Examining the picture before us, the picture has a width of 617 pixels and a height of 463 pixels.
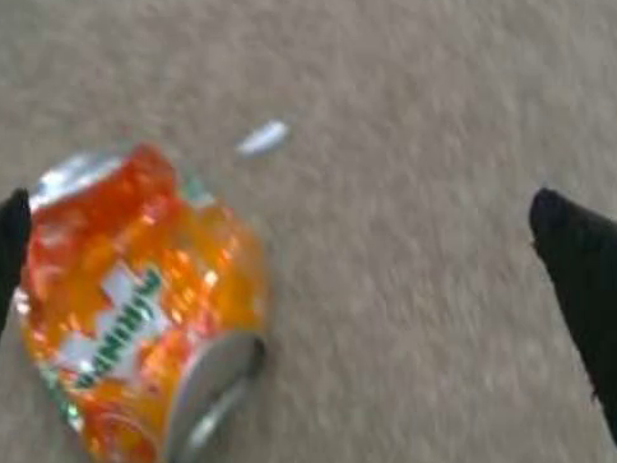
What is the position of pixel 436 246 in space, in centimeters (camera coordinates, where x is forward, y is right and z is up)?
(32.1, 6.3, -0.6)

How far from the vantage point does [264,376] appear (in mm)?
270

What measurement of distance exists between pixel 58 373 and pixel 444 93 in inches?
9.91

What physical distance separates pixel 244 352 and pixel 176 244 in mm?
43

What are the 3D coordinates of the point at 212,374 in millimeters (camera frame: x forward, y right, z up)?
(237, -37, -42)

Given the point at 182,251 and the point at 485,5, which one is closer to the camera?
the point at 182,251

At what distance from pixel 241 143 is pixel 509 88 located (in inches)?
6.65

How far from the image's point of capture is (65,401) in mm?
230

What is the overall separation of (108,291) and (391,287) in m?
0.136

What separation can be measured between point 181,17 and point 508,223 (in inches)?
8.31

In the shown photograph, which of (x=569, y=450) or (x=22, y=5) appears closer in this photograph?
(x=569, y=450)

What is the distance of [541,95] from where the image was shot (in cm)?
39.1

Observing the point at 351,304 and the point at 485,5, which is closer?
the point at 351,304

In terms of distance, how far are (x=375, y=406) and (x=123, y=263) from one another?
0.383 feet

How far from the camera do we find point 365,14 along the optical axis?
1.329 feet

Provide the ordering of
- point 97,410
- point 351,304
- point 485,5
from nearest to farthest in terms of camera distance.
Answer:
1. point 97,410
2. point 351,304
3. point 485,5

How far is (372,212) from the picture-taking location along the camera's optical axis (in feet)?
1.070

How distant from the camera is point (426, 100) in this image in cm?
37.4

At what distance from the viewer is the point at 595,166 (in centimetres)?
36.6

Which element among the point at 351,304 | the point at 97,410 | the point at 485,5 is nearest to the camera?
the point at 97,410

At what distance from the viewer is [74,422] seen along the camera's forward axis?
9.06 inches

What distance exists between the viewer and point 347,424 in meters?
0.266

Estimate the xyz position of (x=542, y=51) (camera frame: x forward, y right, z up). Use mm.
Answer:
(411, 147, 86)
